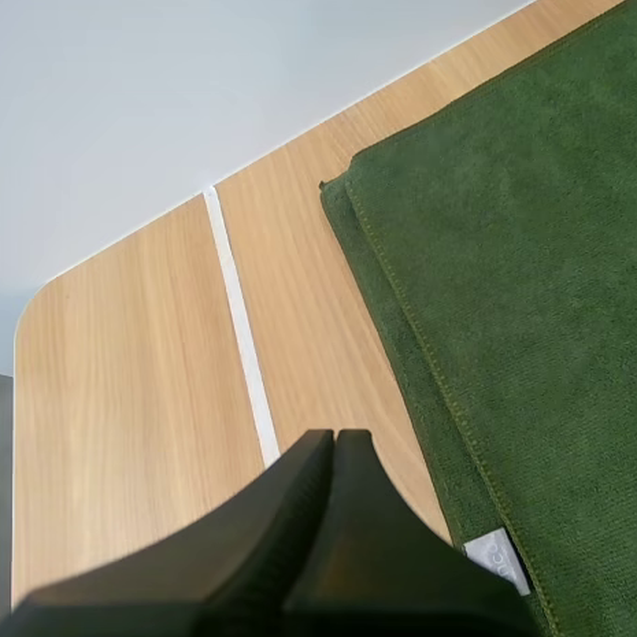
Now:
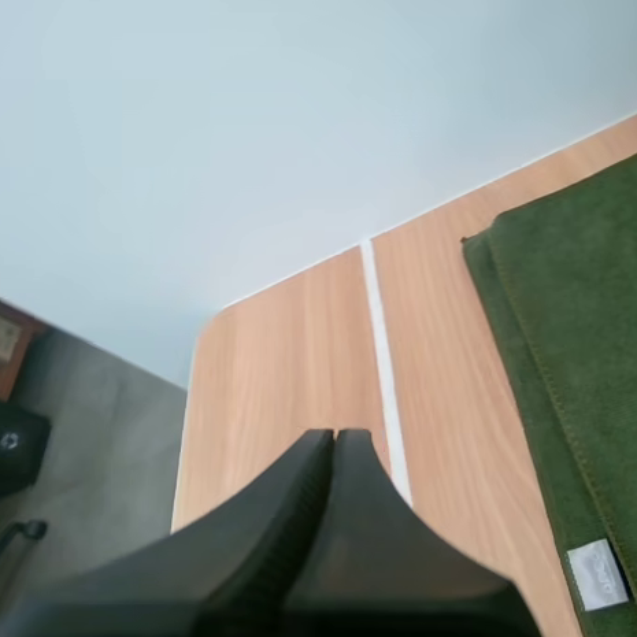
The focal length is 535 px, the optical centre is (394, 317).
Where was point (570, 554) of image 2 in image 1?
[467, 546]
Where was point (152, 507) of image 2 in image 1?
hidden
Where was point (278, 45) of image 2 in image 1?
out of view
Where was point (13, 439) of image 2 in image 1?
out of view
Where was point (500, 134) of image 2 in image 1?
[350, 52]
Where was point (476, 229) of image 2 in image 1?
[334, 168]
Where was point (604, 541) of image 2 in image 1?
[502, 531]
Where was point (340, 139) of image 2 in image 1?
[143, 67]
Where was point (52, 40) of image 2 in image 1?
out of view
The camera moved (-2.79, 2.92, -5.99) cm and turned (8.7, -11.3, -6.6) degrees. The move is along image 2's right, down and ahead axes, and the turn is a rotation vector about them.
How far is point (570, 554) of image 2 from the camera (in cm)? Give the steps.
Match in image 1: (467, 546)
Lens distortion: small
Without the rotation = (467, 546) rotated by (-8.7, 11.3, 6.6) degrees = (554, 678)
Disparity in y = 678 - 554 = 124 px
Pixels from centre = 678 - 317 = 361 px
Depth = (focal length * move down - pixels from centre * move ahead) / disparity = (535 * 2.92 - 361 * (-5.99)) / 124 = (1562.2 - (-2162.39)) / 124 = 3724.59 / 124 = 30.0 cm
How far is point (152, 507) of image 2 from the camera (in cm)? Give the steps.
Match in image 1: hidden, so can't triangulate
Depth ≈ 144.2 cm
